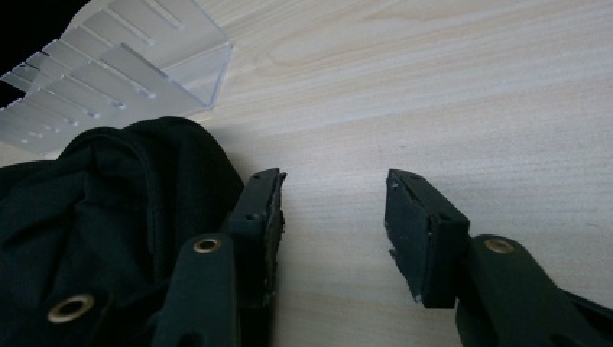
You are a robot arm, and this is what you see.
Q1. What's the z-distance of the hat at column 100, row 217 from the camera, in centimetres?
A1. It's about 13.0 cm away.

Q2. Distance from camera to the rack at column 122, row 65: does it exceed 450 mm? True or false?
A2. False

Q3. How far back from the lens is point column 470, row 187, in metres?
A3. Point column 470, row 187 sits about 0.118 m away.

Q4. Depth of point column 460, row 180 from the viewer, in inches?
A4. I'd estimate 4.8 in.

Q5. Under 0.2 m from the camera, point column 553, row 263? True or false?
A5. True

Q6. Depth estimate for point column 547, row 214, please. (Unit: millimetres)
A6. It's roughly 102 mm from the lens.

